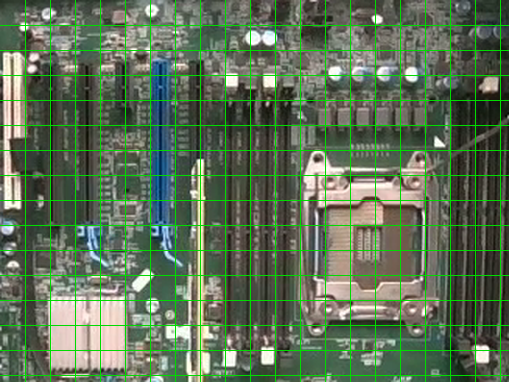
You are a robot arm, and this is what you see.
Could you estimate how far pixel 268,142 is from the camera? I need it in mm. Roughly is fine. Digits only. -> 352
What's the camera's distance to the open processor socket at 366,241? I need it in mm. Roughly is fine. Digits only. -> 352
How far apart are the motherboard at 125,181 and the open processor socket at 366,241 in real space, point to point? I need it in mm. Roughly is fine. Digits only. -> 139
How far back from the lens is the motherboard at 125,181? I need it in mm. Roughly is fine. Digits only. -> 346
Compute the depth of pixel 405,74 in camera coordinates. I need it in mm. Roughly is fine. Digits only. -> 354
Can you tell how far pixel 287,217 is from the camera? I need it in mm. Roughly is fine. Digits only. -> 348
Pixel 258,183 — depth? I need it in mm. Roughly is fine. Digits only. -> 350
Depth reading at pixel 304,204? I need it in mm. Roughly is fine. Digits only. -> 350
